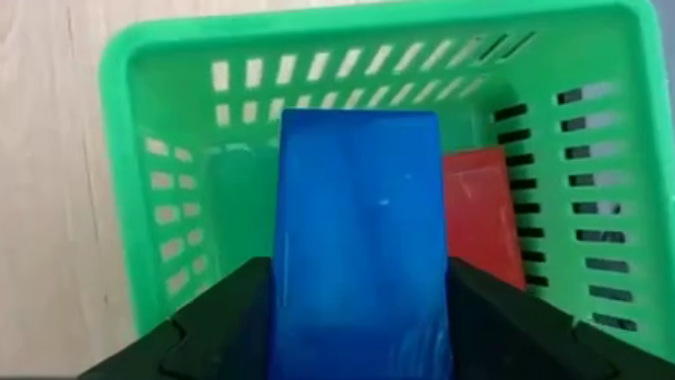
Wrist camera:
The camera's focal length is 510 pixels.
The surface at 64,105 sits 13.8 cm from the camera.
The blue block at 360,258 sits 9.8 cm from the camera.
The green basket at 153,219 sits 9.6 cm from the camera.
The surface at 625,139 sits 11.3 cm from the camera.
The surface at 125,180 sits 8.9 cm from the camera.
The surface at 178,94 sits 10.6 cm from the camera.
